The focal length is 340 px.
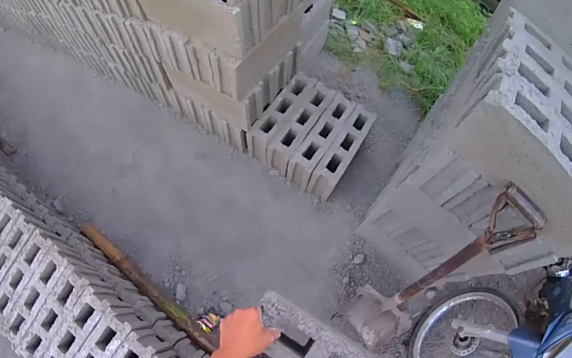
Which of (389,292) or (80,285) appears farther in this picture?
(389,292)

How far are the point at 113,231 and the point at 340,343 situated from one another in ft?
3.936

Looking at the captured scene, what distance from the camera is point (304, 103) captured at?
1.419 m

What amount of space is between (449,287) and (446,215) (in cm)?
72.4

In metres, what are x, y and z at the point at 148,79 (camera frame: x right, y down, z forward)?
(-0.609, -0.480, 1.445)

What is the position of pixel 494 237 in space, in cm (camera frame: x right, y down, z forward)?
(47.6, 10.3, 65.6)

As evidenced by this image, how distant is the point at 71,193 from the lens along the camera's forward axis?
1438mm

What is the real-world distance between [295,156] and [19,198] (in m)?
1.177

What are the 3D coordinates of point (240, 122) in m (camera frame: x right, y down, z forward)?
(-0.166, -0.213, 1.261)

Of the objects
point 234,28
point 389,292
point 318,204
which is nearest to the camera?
point 234,28

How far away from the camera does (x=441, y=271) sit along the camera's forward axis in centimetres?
83.5

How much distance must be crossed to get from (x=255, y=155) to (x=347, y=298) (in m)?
0.717

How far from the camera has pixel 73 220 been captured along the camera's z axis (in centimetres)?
138.5

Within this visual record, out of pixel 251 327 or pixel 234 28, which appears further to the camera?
pixel 234 28

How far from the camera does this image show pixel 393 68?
1749 millimetres

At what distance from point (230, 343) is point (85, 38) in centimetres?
154.4

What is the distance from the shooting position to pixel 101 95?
5.484ft

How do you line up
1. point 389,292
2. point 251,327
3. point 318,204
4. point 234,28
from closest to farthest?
1. point 251,327
2. point 234,28
3. point 389,292
4. point 318,204

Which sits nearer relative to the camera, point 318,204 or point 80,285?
point 80,285

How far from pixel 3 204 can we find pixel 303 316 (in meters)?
1.146

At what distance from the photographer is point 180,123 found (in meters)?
1.595

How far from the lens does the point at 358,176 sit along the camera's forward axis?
151.7cm

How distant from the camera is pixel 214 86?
1.145m
